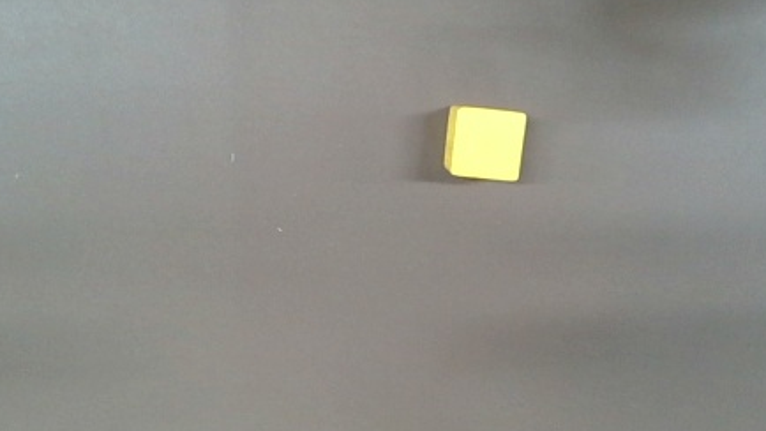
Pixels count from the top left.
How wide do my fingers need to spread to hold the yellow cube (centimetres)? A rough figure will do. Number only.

5

